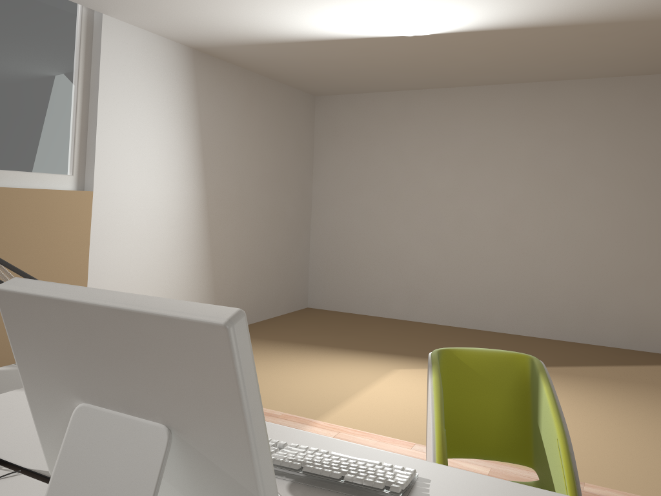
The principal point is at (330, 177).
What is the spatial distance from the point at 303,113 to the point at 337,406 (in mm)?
3997

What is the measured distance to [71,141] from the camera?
412cm

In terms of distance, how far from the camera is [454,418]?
179cm

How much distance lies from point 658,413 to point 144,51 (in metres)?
4.52

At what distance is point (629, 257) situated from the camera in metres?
5.46

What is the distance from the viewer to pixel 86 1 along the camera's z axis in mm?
3978

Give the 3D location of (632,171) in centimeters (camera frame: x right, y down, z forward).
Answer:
(292, -6, 549)

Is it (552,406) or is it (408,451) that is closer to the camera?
(552,406)

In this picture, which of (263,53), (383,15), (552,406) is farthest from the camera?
(263,53)

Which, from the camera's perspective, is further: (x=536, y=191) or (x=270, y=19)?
(x=536, y=191)

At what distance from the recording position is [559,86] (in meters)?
5.84

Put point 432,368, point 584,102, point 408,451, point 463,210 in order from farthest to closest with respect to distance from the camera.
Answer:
point 463,210, point 584,102, point 408,451, point 432,368

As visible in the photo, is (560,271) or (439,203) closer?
(560,271)

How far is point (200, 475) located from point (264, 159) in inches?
213

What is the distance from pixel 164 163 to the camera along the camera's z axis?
4.80 m

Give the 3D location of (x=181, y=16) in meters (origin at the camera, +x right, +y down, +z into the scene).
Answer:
(-1.11, -1.20, 4.23)

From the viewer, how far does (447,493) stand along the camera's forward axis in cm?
114

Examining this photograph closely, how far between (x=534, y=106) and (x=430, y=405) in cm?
491

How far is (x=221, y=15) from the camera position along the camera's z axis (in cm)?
417

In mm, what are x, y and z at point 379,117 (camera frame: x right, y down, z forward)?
(585, -717, 6734)

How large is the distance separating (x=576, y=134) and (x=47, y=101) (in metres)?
4.79

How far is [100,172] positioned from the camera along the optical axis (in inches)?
166

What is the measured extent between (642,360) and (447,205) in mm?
2335
